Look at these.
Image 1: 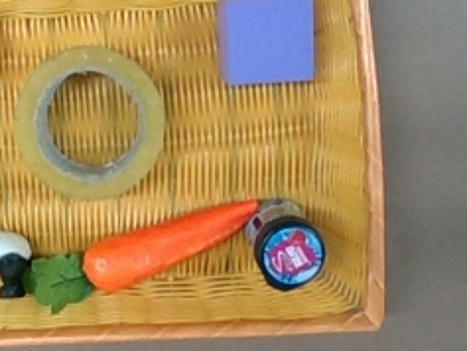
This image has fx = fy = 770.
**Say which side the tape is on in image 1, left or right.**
left

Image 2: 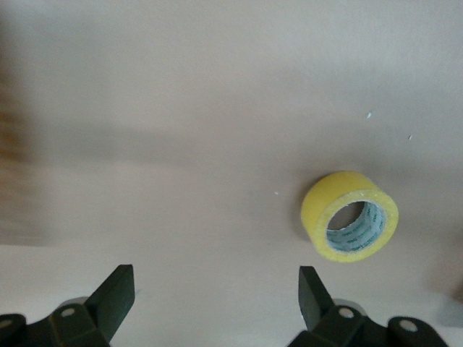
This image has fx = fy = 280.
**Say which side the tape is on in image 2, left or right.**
right

